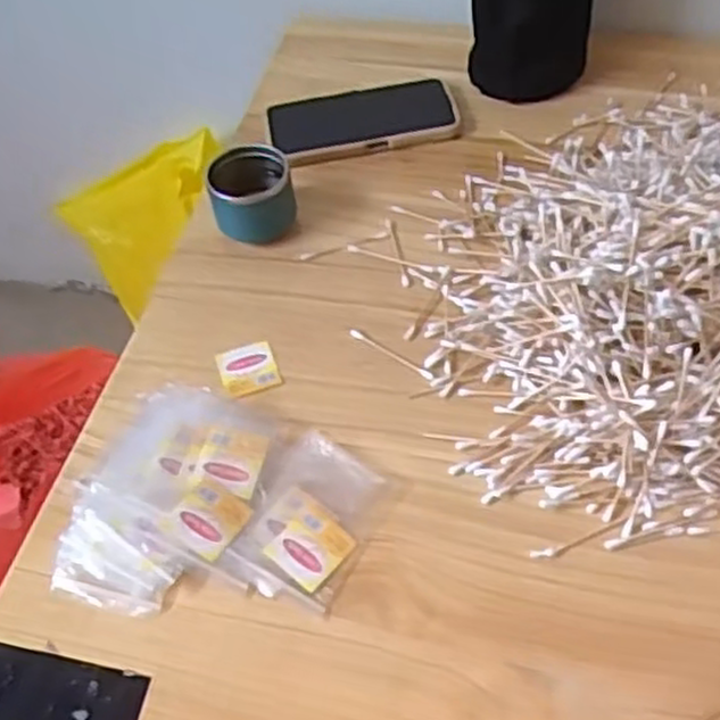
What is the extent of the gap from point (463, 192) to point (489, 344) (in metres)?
0.168

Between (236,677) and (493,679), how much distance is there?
139 mm

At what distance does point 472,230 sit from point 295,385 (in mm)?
192

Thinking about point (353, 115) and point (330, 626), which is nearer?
point (330, 626)

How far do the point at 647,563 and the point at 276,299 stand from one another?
1.048 feet

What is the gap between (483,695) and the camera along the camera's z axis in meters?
0.441

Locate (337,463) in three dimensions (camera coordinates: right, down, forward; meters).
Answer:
(-0.014, 0.066, 0.536)

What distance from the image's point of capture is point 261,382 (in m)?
0.589

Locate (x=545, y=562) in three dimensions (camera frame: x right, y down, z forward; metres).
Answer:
(0.108, 0.117, 0.487)

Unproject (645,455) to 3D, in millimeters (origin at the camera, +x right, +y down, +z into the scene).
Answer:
(168, 56, 496)

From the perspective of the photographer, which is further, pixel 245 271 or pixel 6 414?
pixel 6 414

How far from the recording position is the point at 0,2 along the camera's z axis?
1451mm

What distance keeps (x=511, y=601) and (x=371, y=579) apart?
0.081m

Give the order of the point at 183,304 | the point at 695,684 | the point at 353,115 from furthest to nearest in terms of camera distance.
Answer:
the point at 353,115
the point at 183,304
the point at 695,684

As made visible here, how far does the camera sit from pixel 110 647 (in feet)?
1.557

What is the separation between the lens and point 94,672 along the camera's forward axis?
1.539ft

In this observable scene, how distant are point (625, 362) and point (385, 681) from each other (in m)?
0.245

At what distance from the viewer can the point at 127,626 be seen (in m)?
0.480

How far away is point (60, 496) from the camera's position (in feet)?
1.774

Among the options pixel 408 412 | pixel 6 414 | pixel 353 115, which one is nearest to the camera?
pixel 408 412

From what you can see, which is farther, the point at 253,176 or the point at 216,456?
the point at 253,176

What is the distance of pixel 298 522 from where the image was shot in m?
0.510

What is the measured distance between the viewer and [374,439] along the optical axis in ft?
1.799
